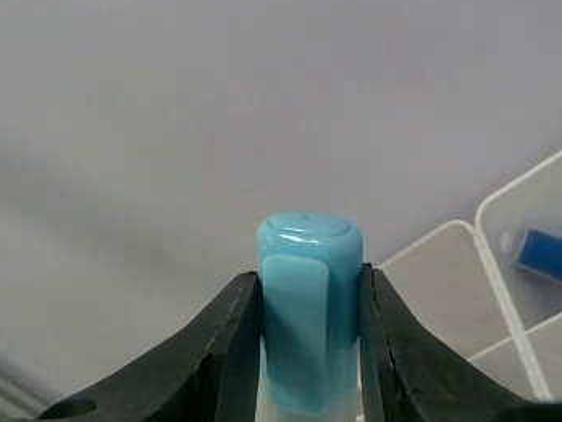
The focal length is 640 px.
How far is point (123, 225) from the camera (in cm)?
53.5
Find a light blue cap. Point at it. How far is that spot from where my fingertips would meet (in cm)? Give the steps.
Where the fingertips would meet: pixel (311, 284), depth ≈ 14.9 cm
Light blue cap: pixel (310, 253), depth ≈ 13.5 cm
Forward = object depth − fingertip depth = 13.5 − 14.9 = -1.4 cm
Right of the fingertips ≈ 0.0 cm
Down from the fingertips ≈ -0.8 cm
Total distance = √(forward² + right² + down²) = √((-1.4)² + 0.0² + (-0.8)²) = 1.6 cm
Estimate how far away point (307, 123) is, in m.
0.461
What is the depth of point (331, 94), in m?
0.446
